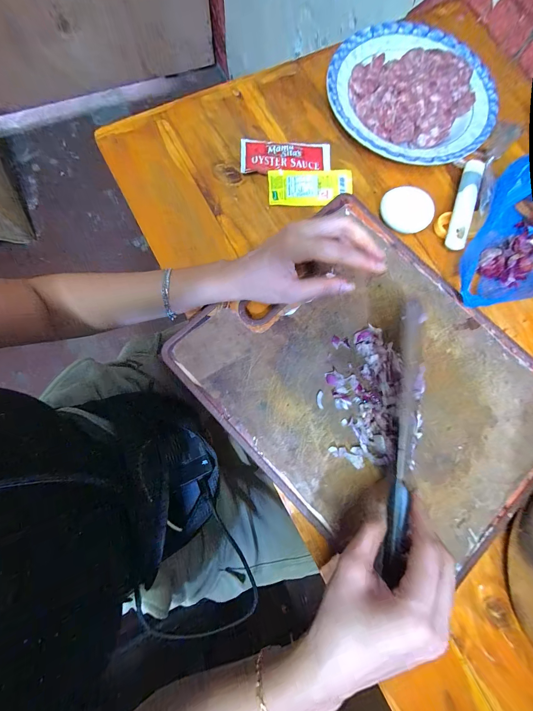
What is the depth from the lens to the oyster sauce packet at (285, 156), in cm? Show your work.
Opposite edges: (240, 156), (330, 156)
Actual span across the view ≈ 11.6 cm
Apparent span = 330 − 240 = 90 px
Focal length ≈ 280 px
Depth = focal length × actual span ÷ apparent span = 280 × 11.6 ÷ 90 = 36.1 cm
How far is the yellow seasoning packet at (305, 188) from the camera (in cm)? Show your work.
Opposite edges: (268, 189), (352, 188)
Actual span across the view ≈ 10.7 cm
Apparent span = √((352 − 268)² + (189 − 188)²) = 84 px
Depth = focal length × actual span ÷ apparent span = 280 × 10.7 ÷ 84 = 35.7 cm
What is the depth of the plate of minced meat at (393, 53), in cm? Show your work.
Opposite edges: (327, 92), (497, 92)
Actual span across the view ≈ 21.7 cm
Apparent span = 497 − 327 = 170 px
Depth = focal length × actual span ÷ apparent span = 280 × 21.7 ÷ 170 = 35.7 cm
